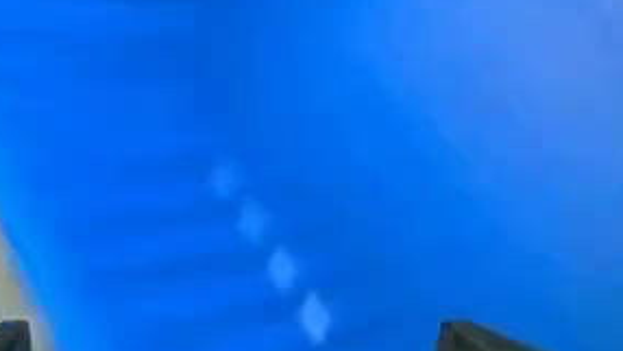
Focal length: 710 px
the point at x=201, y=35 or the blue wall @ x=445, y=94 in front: the blue wall @ x=445, y=94
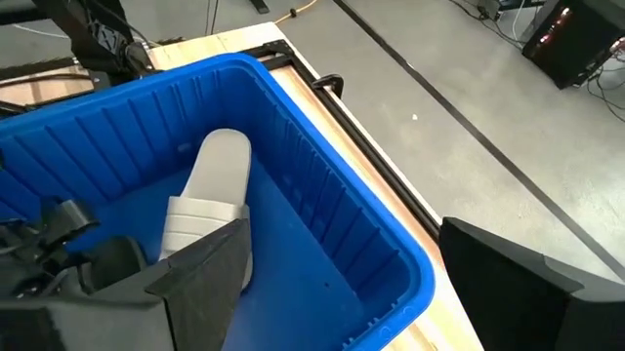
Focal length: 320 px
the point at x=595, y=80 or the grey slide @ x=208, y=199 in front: the grey slide @ x=208, y=199
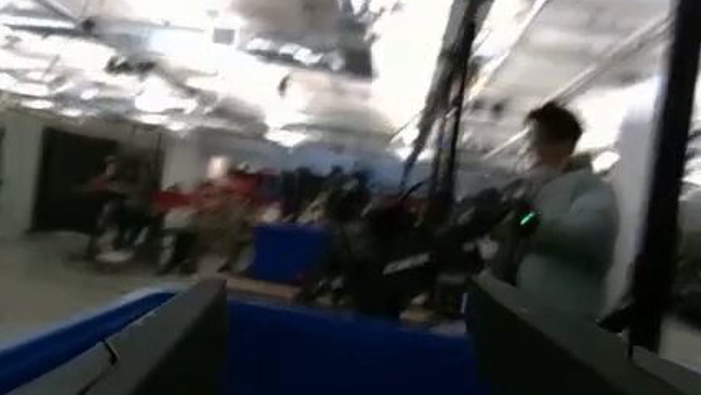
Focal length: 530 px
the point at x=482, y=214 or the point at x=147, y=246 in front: the point at x=482, y=214
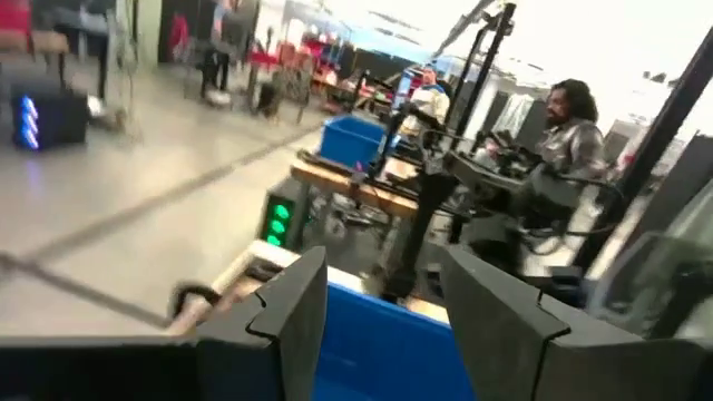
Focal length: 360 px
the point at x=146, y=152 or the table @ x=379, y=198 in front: the table @ x=379, y=198
